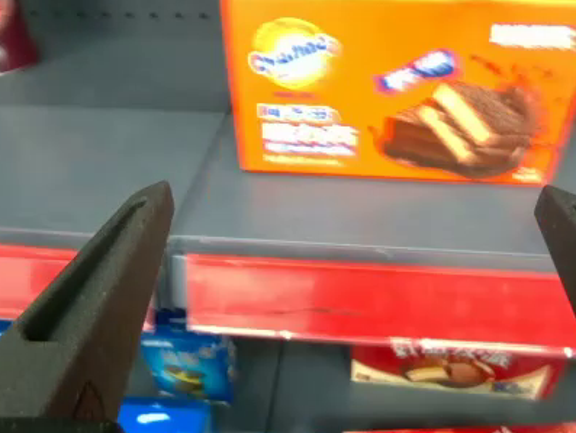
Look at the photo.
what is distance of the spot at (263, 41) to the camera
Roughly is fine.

Its depth is about 23 centimeters.

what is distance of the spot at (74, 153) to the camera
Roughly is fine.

Its depth is about 31 centimeters.

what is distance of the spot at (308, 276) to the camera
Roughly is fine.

Its depth is about 23 centimeters.

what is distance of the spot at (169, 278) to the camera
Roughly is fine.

Its depth is about 24 centimeters.

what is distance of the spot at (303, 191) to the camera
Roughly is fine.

Its depth is about 27 centimeters.

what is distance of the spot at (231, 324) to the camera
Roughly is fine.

Its depth is about 25 centimeters.

